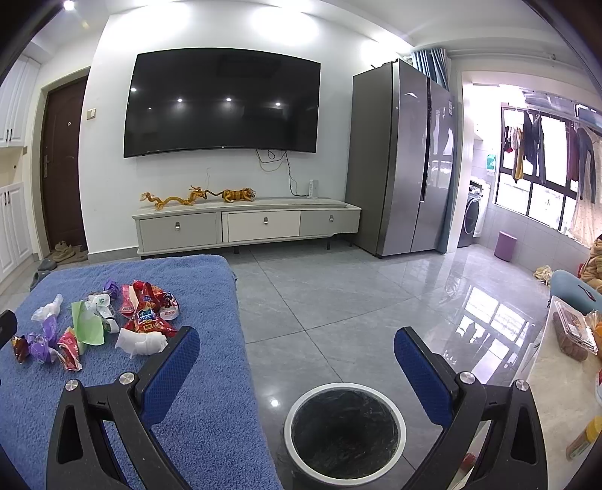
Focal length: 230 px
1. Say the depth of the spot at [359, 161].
1.92 metres
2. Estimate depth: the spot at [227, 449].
0.16 metres
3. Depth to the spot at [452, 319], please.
1.14 metres
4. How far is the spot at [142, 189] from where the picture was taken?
1.44 metres
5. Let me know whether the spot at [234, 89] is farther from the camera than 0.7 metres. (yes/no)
Yes
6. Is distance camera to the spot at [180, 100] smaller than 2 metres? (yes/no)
Yes
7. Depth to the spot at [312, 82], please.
1.54 metres
